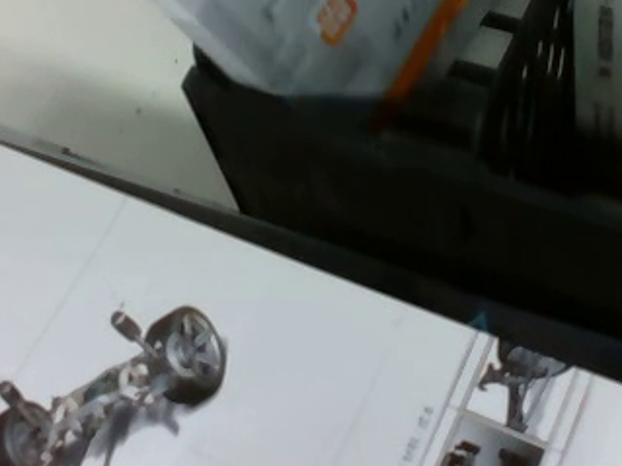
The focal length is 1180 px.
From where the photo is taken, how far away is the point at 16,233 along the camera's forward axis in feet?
1.09

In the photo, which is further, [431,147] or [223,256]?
[431,147]

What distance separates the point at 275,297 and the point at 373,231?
0.05 metres

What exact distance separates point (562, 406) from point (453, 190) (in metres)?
0.06

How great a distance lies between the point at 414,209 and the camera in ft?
1.03

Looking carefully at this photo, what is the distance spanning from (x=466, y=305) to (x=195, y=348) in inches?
2.86

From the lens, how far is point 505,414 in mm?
275

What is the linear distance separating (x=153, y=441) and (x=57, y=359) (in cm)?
3.6

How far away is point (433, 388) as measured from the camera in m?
0.28

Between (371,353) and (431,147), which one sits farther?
(431,147)

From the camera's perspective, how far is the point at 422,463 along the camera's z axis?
0.904ft

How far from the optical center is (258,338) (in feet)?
0.98

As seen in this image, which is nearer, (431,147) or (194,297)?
(194,297)

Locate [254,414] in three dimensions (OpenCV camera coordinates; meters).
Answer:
(-0.014, 0.044, 0.290)

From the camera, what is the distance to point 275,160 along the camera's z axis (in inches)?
13.01

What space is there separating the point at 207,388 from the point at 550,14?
136 millimetres

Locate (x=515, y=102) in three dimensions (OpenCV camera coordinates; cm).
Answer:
(5.4, -3.5, 31.1)

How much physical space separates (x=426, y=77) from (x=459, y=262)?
3.51 inches

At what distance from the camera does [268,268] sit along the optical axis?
30.8 cm

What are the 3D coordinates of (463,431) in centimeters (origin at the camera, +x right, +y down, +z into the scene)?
(3.5, 4.6, 27.6)

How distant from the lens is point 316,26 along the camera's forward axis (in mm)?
328
